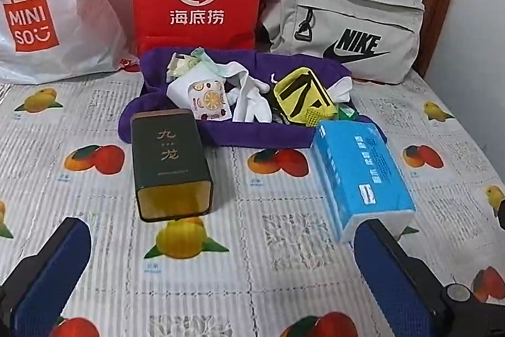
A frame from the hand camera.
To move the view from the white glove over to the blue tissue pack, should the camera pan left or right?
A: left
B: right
B
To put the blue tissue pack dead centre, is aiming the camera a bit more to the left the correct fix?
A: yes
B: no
B
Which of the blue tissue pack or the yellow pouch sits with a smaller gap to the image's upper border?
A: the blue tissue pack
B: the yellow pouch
B
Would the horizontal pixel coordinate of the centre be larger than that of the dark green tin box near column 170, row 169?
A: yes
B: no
A
